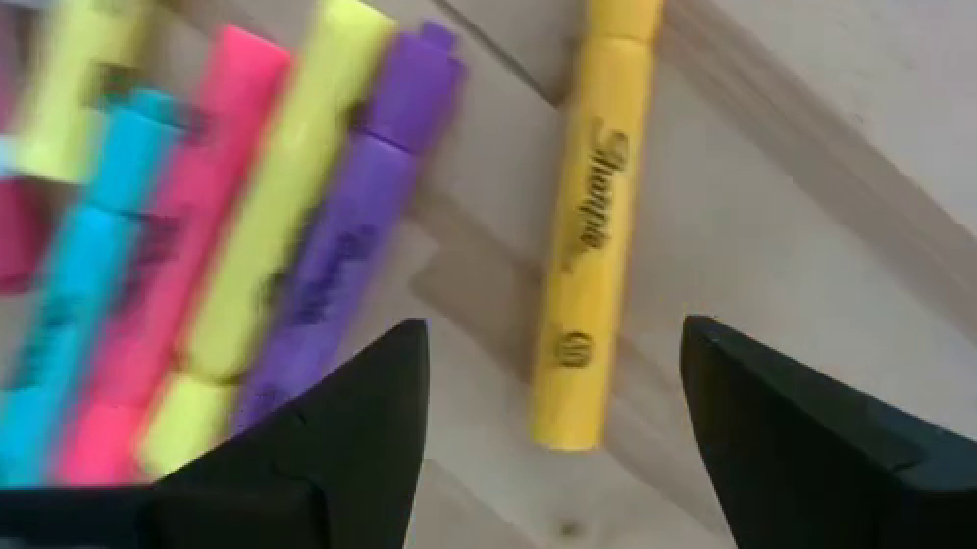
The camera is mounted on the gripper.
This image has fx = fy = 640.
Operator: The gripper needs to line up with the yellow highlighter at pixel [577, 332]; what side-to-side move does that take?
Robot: 0.6 centimeters to the right
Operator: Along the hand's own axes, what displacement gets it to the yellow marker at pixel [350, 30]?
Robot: 4.5 centimeters to the left, 5.0 centimeters up, 5.2 centimeters forward
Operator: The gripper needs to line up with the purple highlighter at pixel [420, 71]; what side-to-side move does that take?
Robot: 2.9 centimeters to the left
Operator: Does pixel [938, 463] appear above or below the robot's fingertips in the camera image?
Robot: Below
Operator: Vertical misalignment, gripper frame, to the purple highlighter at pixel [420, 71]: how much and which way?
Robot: 4.2 centimeters up
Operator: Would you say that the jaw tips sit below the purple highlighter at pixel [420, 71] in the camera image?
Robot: Yes
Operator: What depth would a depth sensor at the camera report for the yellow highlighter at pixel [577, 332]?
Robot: Roughly 14.3 centimeters
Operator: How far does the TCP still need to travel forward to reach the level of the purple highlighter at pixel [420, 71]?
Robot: Roughly 4.9 centimeters
